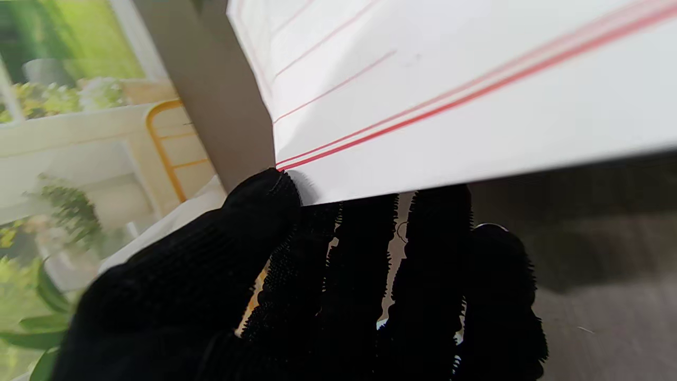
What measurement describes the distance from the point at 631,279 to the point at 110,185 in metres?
0.521

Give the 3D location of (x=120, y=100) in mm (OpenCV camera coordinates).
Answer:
(-327, -159, 448)

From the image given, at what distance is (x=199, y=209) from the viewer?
1.504ft

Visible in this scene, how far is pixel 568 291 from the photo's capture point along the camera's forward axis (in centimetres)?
10.7

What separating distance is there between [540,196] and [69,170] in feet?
1.706

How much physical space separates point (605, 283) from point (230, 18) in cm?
27.6

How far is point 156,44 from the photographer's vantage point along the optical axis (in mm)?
462

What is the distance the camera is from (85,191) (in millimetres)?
392

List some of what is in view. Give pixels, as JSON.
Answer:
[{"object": "paper", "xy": [449, 79]}]

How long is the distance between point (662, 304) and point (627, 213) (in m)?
0.031

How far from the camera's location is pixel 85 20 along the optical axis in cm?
45.3

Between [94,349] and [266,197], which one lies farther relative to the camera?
[266,197]

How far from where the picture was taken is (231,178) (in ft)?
1.394

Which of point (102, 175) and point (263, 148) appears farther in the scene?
point (102, 175)

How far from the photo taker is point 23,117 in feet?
1.249

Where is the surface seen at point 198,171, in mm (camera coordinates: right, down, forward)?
(-219, -51, 477)

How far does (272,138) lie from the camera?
0.848 ft

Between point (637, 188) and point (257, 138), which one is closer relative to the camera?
point (637, 188)
